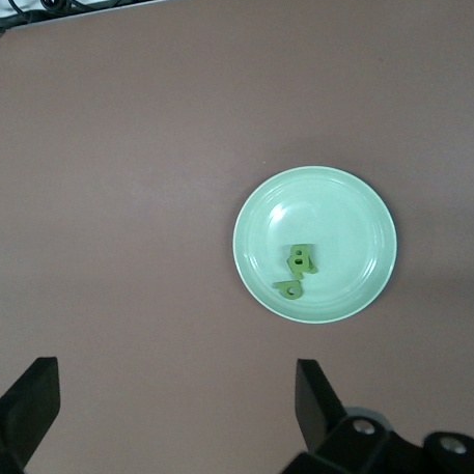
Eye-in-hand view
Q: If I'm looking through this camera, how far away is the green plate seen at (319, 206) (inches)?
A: 20.5 inches
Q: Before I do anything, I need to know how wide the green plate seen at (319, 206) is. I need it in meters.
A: 0.198 meters
